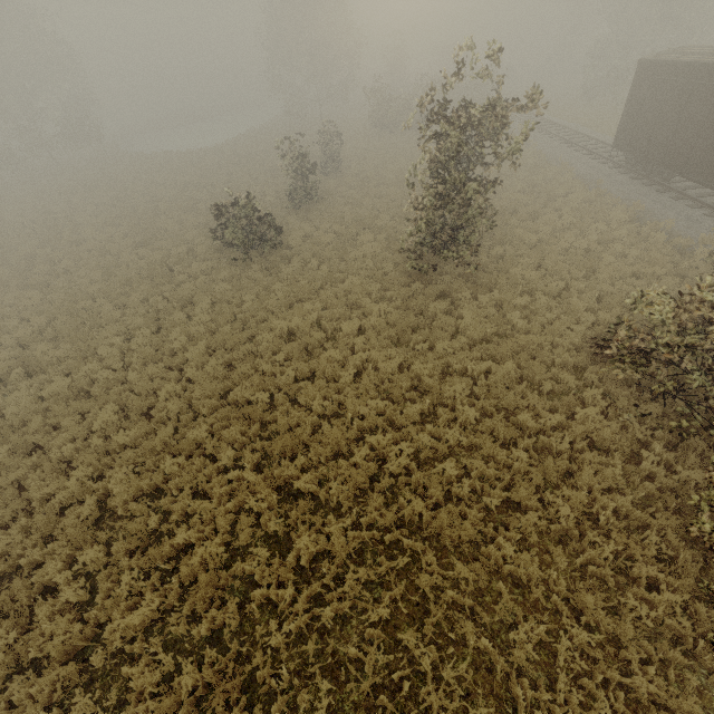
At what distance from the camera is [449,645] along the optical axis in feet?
19.4

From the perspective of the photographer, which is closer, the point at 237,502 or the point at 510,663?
the point at 510,663

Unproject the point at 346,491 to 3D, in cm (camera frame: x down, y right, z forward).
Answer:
(296, -23, 785)

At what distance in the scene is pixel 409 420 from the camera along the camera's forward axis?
29.9ft

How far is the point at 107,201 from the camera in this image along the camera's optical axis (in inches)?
1083

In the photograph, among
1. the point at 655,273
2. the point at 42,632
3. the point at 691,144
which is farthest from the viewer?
the point at 691,144

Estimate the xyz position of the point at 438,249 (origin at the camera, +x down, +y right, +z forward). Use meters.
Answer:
(-3.64, 2.77, 12.06)

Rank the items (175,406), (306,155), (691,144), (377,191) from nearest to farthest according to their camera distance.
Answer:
(175,406)
(691,144)
(306,155)
(377,191)

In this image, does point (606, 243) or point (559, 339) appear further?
point (606, 243)

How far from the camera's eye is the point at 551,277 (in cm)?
1343

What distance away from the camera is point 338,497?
8039 mm

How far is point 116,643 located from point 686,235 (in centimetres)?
2107

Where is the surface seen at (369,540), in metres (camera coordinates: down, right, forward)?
(3.74, 0.26, 7.27)

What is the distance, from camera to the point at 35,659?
21.0 ft

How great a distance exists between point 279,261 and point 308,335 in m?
5.85

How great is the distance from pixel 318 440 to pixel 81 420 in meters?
6.89

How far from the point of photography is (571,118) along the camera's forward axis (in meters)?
29.3

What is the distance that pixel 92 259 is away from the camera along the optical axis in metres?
18.9

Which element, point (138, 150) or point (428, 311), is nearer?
point (428, 311)
